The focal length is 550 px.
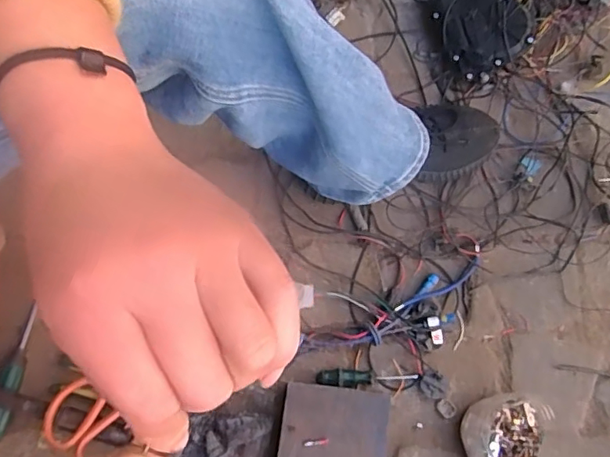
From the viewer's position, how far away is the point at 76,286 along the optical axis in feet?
0.59

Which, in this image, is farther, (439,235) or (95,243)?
(439,235)

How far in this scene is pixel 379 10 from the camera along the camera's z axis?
80.4 centimetres

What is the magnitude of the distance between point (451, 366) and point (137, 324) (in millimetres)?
562

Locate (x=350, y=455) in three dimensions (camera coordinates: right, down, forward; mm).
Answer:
(49, 245, 595)

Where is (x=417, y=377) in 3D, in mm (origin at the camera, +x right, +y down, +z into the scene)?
(137, 181, 663)

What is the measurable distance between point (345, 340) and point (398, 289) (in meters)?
0.09

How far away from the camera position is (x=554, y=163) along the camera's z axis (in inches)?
28.56

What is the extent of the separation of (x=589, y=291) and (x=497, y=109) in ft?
0.91

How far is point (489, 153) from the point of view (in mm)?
723

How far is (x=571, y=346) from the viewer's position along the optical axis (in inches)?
26.78

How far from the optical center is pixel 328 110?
47.0 cm

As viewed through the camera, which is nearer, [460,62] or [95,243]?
[95,243]

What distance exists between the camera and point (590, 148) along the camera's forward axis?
72.7cm

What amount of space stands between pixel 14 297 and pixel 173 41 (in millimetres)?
511

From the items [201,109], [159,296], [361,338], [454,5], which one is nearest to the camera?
[159,296]

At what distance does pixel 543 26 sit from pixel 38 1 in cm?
71.3

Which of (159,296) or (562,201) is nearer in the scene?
(159,296)

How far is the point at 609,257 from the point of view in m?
0.70

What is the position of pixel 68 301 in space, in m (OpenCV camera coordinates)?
(-0.074, 0.023, 0.181)

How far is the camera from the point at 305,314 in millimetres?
693

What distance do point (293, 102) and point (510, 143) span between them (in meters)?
0.39

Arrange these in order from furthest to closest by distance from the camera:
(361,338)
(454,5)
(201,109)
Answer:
(454,5), (361,338), (201,109)
